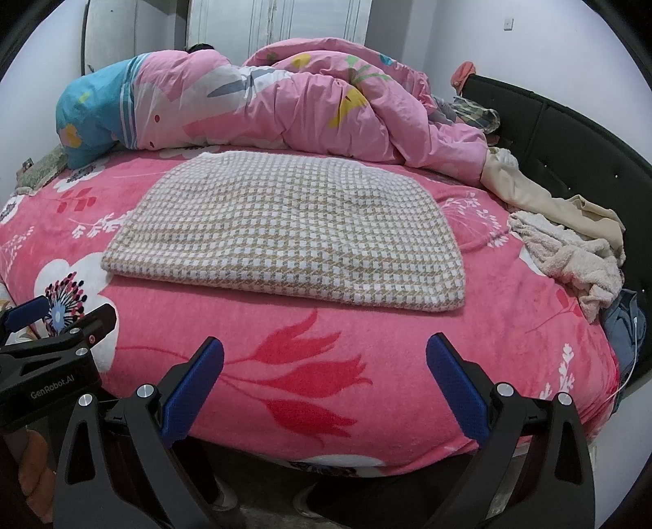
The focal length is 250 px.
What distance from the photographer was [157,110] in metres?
0.432

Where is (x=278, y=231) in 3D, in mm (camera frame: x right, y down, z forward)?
(-49, -43, 272)

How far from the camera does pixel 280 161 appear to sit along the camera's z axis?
1.198ft

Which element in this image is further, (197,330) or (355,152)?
(355,152)

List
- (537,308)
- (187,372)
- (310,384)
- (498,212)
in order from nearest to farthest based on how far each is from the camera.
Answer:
(187,372) < (310,384) < (537,308) < (498,212)

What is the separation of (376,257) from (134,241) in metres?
0.311

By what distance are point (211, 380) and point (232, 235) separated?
20.5cm

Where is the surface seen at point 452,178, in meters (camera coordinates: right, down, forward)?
(0.342, -0.245, 0.571)

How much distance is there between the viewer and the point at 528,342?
0.240 m

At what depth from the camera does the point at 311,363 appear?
22.0 cm

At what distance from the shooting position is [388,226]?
1.033 ft

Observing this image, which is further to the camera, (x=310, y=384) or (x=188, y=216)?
(x=188, y=216)

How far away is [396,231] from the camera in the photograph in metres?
0.310

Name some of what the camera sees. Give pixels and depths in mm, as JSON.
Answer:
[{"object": "pink floral blanket", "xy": [367, 326], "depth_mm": 251}, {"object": "folded houndstooth garment", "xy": [285, 228], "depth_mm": 276}, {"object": "bunched pink duvet", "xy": [285, 106], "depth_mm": 471}]

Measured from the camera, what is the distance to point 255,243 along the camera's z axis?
0.262m

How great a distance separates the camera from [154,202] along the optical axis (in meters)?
0.300

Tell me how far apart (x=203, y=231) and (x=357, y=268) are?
7.35 inches

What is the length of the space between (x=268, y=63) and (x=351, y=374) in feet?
2.837
